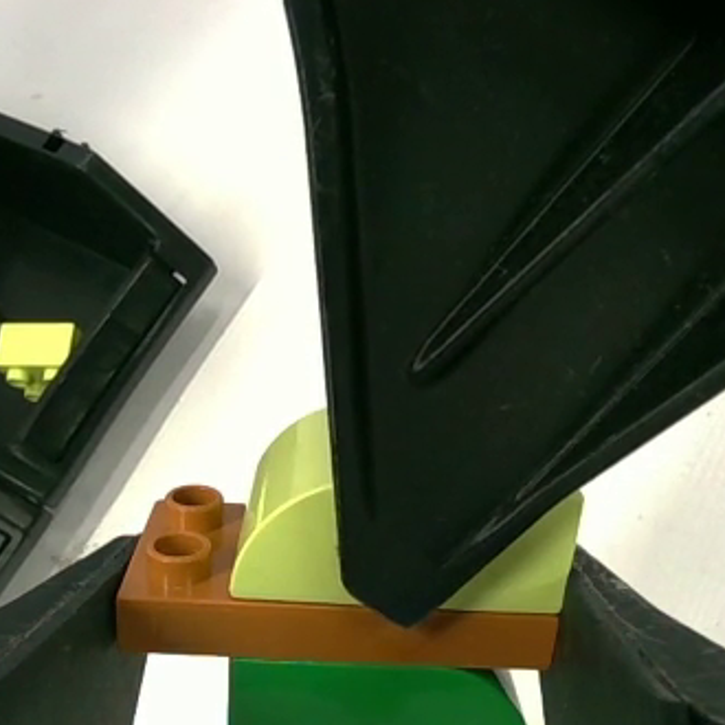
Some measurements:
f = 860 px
**Question:** Which of the lime brick at (277,519) or the dark green brick at (378,715) survives longer if the picture is cropped upward from its bottom?
**Answer:** the lime brick

**Question:** If the camera pans left, does the orange-brown plate at (176,583) leave the frame later or earlier than whatever is at the centre right now?
**Answer:** later

